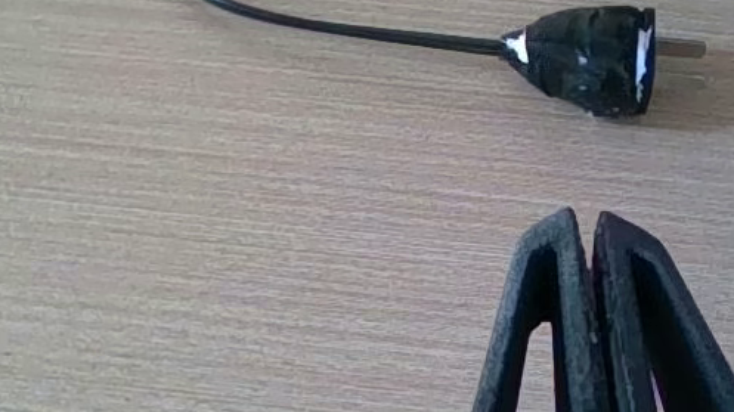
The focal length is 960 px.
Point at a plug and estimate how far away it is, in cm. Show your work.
Location: (585, 49)
Edge pixels: (604, 6), (604, 117)
Span in pixels = 117 - 6 = 111 px
Actual span ≈ 3.0 cm
Depth = focal length · actual span / span in pixels = 960 · 3.0 / 111 = 25.9 cm
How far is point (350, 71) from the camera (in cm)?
28.1
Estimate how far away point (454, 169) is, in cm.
26.6
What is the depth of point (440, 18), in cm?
29.1
